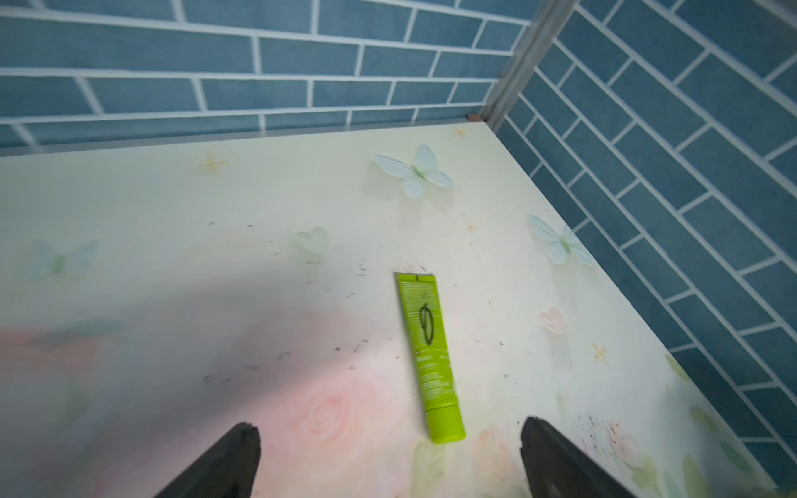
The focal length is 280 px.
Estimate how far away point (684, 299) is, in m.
0.392
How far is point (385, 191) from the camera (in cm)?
35.1
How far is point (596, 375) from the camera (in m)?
0.319
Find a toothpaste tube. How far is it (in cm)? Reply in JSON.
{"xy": [427, 357], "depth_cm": 24.9}
